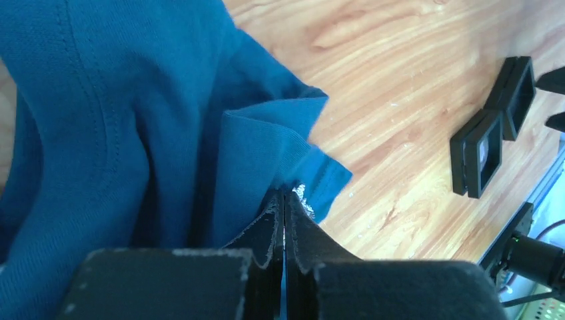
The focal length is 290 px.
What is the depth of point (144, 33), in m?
0.105
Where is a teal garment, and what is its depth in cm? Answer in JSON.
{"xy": [167, 117], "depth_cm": 11.8}
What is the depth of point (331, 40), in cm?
16.6
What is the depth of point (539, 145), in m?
0.473
